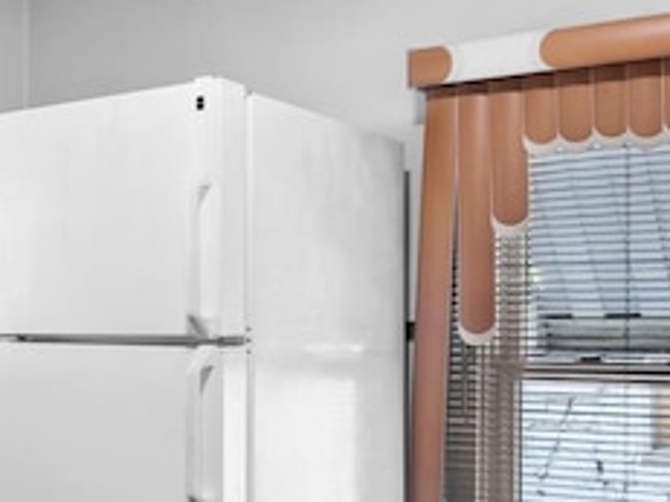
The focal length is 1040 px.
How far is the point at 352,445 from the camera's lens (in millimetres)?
2436

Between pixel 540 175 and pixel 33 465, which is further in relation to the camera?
pixel 540 175

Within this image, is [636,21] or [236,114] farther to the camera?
[636,21]

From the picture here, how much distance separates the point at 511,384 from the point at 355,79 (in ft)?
3.10

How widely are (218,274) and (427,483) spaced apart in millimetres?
967

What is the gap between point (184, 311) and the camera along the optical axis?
2.02 meters

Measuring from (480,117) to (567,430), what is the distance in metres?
0.81

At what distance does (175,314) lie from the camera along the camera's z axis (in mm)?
2036

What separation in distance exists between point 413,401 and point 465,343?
0.67 ft

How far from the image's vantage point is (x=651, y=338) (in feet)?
8.23

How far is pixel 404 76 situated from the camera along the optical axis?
286cm

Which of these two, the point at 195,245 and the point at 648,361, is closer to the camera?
the point at 195,245

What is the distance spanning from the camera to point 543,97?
8.53 ft

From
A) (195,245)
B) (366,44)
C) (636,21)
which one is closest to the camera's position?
(195,245)

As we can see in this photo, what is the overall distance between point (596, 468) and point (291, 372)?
2.77 ft

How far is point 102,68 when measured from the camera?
3348 millimetres

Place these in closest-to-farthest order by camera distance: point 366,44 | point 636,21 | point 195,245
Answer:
point 195,245 → point 636,21 → point 366,44

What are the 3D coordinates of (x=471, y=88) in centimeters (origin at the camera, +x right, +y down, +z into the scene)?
(34, -41, 269)

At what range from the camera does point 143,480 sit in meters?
2.06

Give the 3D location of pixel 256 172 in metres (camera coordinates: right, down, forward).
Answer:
(-0.16, -0.16, 2.11)

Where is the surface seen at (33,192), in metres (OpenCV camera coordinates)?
(-0.65, -0.12, 2.23)

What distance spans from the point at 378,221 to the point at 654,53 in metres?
0.74

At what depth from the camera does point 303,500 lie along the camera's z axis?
2237 mm
